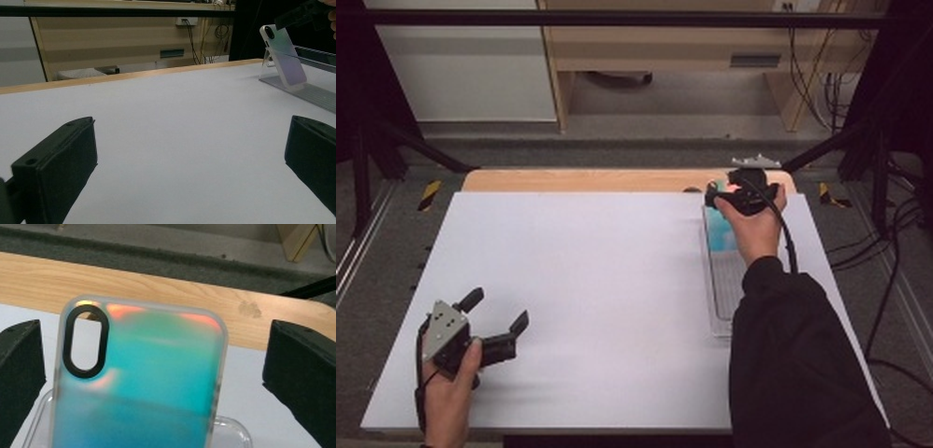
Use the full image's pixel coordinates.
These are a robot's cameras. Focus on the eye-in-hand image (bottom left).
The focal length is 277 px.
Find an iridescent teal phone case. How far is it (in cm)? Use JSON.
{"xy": [140, 387], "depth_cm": 11.9}
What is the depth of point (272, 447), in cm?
19.2
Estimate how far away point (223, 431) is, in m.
0.128
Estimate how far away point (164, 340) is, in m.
0.117
